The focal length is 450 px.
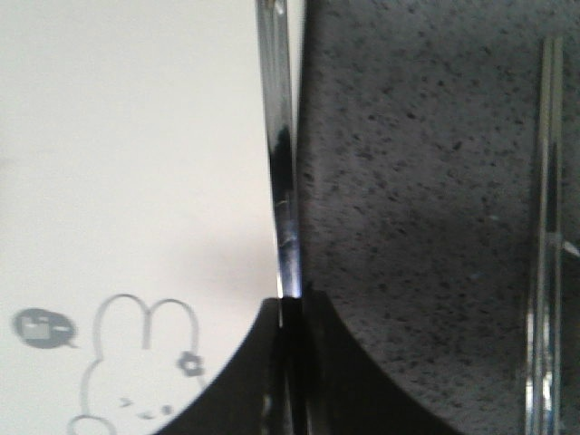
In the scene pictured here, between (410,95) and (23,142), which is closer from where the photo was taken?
(410,95)

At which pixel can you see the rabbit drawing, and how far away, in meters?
(137, 372), 0.199 meters

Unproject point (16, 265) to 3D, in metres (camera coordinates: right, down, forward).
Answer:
(-0.125, 0.027, 0.209)

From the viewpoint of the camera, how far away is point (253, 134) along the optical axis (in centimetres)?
19.3

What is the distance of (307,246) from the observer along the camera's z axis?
0.191m

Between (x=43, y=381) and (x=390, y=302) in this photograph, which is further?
(x=43, y=381)

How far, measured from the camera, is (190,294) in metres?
0.196

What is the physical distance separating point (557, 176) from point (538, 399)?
0.286ft

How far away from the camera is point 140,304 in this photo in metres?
0.200

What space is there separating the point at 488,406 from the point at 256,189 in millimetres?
128

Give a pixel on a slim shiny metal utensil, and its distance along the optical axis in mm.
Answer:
(279, 154), 144 mm

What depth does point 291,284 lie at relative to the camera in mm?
142

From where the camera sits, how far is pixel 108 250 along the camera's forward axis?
0.663 ft

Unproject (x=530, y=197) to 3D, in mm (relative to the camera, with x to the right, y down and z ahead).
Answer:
(96, -4, 178)

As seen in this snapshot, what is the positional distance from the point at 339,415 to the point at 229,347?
136 millimetres

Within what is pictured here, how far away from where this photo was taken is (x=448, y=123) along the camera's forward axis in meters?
0.183

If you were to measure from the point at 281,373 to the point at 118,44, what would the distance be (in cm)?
17.7

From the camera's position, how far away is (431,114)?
0.602ft
